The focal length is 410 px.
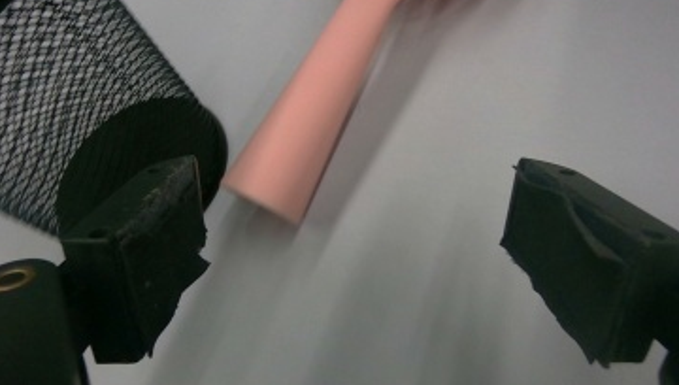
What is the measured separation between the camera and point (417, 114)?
16.6 centimetres

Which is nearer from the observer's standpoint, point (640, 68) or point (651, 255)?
point (651, 255)

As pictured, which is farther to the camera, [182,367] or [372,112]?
[372,112]

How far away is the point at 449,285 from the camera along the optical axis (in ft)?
0.430

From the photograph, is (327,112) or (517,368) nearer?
(517,368)

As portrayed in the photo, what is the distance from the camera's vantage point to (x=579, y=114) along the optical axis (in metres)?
0.149

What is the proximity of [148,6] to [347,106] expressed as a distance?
6.85 inches

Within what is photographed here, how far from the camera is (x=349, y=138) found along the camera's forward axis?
0.552 feet

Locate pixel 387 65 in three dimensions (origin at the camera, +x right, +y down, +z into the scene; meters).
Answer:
(0.021, -0.056, 0.182)

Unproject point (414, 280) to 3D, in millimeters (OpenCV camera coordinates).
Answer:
(24, 29, 134)

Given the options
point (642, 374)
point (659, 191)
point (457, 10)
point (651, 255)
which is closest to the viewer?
point (651, 255)

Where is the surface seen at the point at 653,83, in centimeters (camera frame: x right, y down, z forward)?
(11.2, -3.9, 14.8)

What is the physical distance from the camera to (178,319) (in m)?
0.148

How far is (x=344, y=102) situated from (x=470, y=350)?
0.318 feet

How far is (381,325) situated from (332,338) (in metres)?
0.016

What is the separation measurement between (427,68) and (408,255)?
8.4 centimetres

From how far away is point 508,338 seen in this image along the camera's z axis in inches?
4.72

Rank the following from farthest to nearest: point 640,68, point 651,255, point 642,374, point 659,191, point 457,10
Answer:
point 457,10 > point 640,68 > point 659,191 > point 642,374 > point 651,255

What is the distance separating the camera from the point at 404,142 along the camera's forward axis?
16.1 centimetres

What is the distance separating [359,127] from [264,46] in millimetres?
77

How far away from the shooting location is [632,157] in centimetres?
13.7

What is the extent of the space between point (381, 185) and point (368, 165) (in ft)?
0.036

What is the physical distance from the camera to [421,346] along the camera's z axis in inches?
4.89
